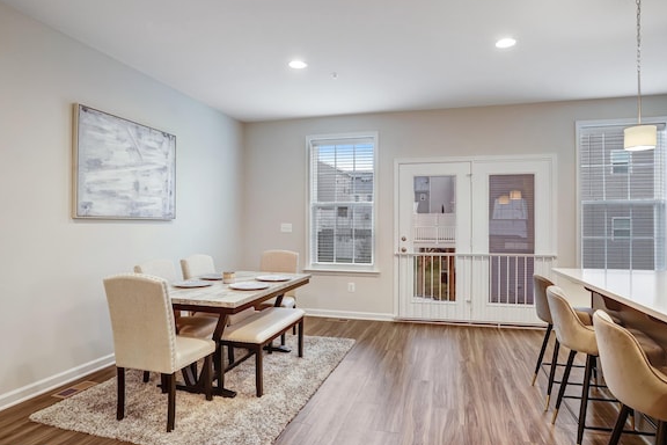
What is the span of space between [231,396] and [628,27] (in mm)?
3881

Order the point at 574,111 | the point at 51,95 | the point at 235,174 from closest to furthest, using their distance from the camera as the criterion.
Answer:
the point at 51,95 → the point at 574,111 → the point at 235,174

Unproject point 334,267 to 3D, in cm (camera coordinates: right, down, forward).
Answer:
(1, 60, 528)

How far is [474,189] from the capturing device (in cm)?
479

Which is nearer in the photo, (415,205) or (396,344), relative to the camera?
(396,344)

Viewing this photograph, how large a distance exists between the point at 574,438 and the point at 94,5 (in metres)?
4.02

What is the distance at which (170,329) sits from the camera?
2.25 m

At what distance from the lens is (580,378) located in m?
3.07

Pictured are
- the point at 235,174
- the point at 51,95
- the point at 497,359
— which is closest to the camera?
the point at 51,95

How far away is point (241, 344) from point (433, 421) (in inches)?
53.7

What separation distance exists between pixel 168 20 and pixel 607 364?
3.29 metres

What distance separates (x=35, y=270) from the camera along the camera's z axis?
111 inches

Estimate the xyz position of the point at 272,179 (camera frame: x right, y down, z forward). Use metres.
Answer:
(-0.85, -0.61, 5.52)

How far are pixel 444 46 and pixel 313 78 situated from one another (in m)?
1.31

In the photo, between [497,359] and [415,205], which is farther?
[415,205]

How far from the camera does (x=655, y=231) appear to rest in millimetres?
4308

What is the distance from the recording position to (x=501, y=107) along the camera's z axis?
472cm

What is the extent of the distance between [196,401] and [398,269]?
3.01m

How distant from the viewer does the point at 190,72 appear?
3.76 m

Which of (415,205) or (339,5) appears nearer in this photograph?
(339,5)

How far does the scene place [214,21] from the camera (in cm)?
281

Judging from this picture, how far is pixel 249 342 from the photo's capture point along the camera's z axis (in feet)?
8.89

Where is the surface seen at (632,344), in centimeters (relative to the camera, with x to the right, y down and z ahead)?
(112, 46, 145)
